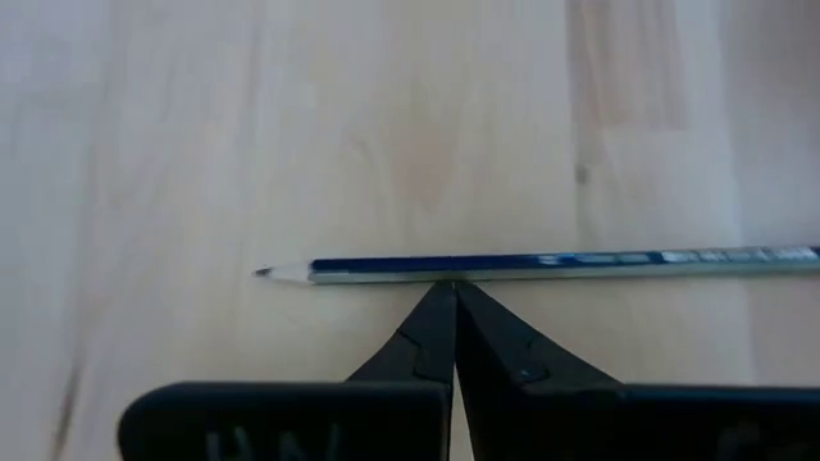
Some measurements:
| lateral gap to the blue pencil (centimetres; use signs: + is right) | 9 |
| the blue pencil depth (from camera) (centimetres) | 12 |
